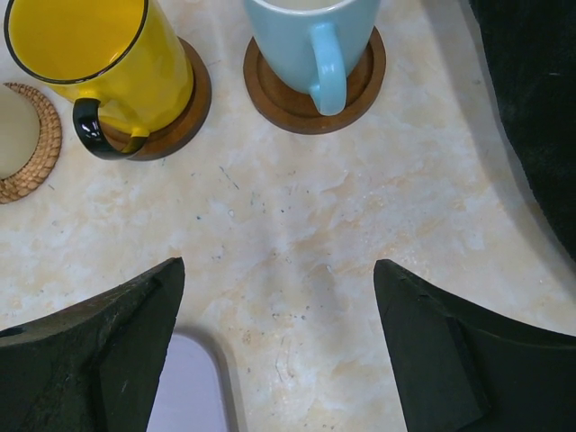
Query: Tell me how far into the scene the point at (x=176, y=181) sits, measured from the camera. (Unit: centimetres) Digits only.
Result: 27.9
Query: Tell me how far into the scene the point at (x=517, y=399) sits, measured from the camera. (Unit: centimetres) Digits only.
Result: 6.1
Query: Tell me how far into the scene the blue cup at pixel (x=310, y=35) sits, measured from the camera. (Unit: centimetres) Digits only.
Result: 17.4
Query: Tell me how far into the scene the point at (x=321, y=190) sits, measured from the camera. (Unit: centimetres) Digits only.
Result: 26.4
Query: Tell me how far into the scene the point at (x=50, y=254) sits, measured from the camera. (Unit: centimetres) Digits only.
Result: 28.2
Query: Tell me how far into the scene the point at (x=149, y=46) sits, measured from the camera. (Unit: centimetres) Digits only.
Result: 20.4
